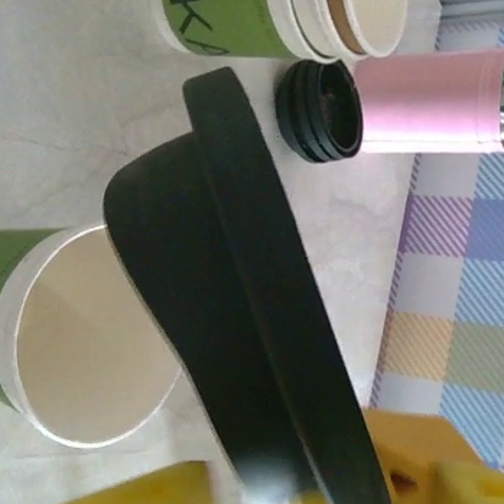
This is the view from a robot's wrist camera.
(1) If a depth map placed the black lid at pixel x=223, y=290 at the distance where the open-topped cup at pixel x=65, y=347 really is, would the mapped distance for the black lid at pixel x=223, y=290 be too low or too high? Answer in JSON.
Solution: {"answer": "too high"}
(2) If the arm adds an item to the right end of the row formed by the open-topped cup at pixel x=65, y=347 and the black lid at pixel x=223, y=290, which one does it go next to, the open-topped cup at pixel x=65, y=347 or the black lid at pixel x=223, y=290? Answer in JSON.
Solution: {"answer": "the black lid"}
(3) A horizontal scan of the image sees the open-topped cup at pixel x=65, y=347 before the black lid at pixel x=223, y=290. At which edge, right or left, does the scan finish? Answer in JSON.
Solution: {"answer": "right"}
